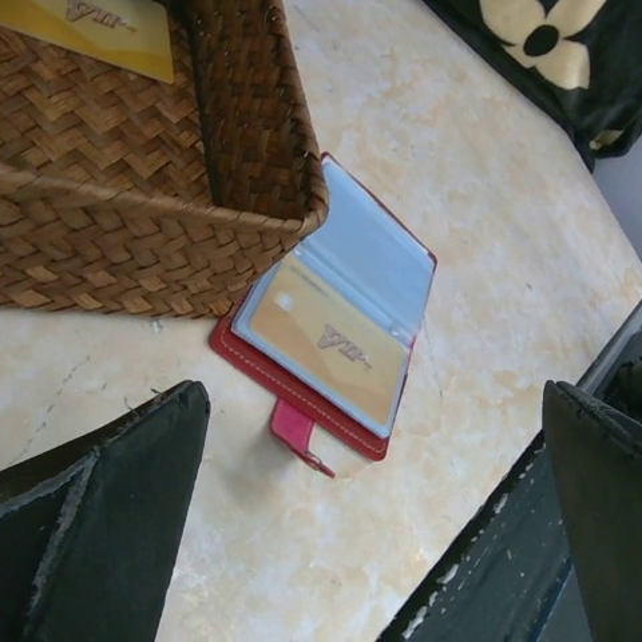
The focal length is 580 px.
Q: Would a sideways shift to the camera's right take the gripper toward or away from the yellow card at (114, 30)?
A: Away from.
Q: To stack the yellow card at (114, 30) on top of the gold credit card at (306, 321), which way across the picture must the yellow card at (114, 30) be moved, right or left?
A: Right.
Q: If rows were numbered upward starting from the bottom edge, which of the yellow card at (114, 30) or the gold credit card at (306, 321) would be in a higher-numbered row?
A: The yellow card.
